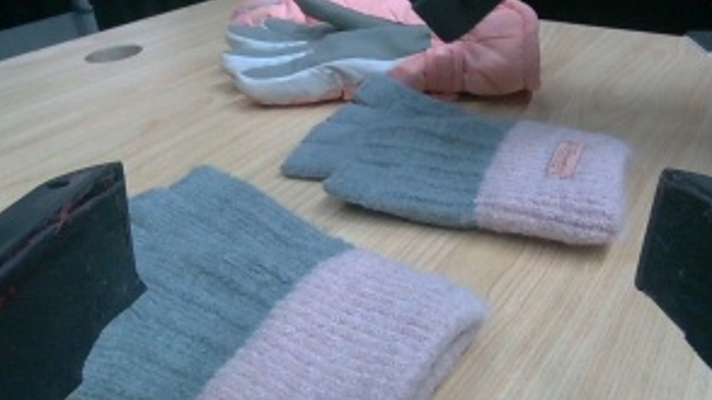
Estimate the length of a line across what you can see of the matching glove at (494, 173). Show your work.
True span ≈ 15.1 cm
Edge pixels: (315, 127), (624, 207)
Span in the image = √((624 − 315)² + (207 − 127)²) = 319 px
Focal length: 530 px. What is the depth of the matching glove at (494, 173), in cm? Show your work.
Depth = focal length × true span ÷ span in the image = 530 × 15.1 ÷ 319 = 25.1 cm
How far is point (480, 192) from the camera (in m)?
0.219
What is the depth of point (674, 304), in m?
0.082
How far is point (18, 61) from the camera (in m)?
0.471
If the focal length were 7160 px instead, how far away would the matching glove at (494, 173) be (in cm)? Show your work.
Depth = focal length × true span ÷ span in the image = 7160 × 15.1 ÷ 319 = 338.9 cm
